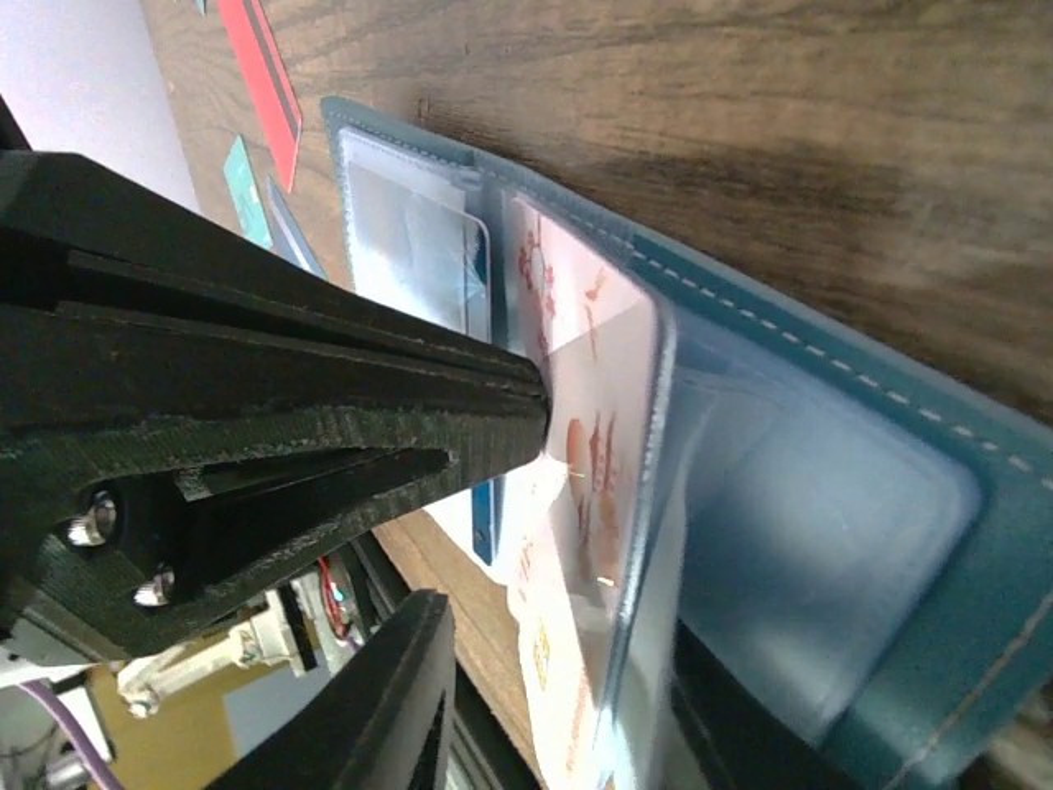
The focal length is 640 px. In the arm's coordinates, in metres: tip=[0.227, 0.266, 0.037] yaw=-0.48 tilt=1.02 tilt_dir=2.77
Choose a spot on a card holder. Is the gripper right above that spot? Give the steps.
Card holder: pixel (853, 511)
Spot straight below the gripper: (574, 606)
Error right in the image ≈ 0.030 m
Error up in the image ≈ 0.036 m
Image right, in the arm's axes = (cos(yaw), sin(yaw)) = (cos(-0.48), sin(-0.48)) = (0.887, -0.462)
Image up, in the arm's axes = (-sin(yaw), cos(yaw)) = (0.462, 0.887)
Move = error right × image right + error up × image up = 0.030 × (0.887, -0.462) + 0.036 × (0.462, 0.887) = (0.043, 0.018) m
Target = tip + move = (0.227, 0.266) + (0.043, 0.018) = (0.270, 0.284) m
Length of the move = √(0.043² + 0.018²) = 0.047 m
Lined up (within 0.02 m)? 0.047 ≥ 0.02, so no
